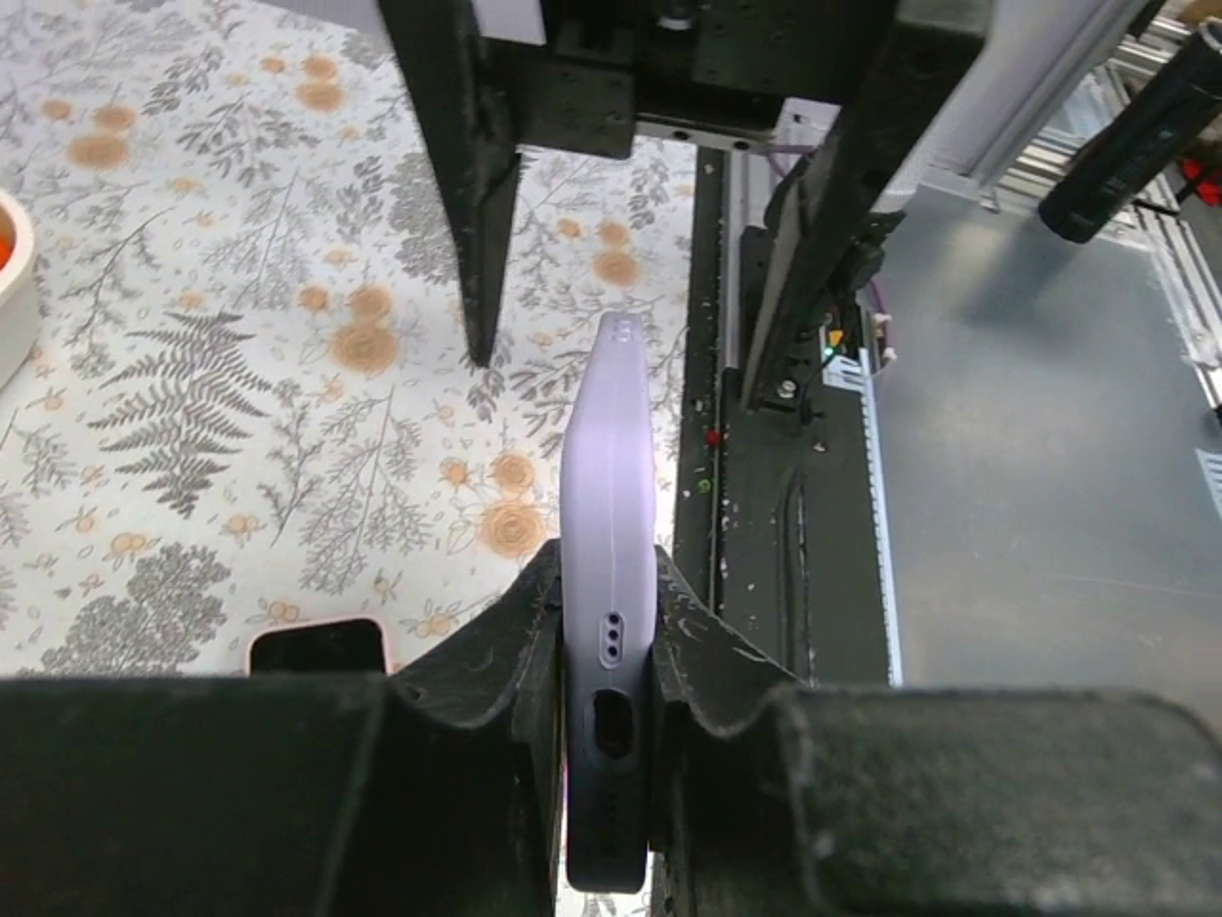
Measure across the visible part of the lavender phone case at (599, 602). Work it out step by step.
True size ≈ 1.2 cm
Edge pixels: (562, 602), (655, 602)
Size in the image = 655 - 562 = 93 px
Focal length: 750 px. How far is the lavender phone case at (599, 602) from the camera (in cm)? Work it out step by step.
Depth = focal length · true size / size in the image = 750 · 1.2 / 93 = 9.7 cm
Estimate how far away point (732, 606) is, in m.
0.49
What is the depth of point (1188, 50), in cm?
66.7
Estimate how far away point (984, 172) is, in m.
0.82
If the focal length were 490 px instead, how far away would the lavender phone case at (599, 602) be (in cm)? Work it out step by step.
Depth = focal length · true size / size in the image = 490 · 1.2 / 93 = 6.3 cm
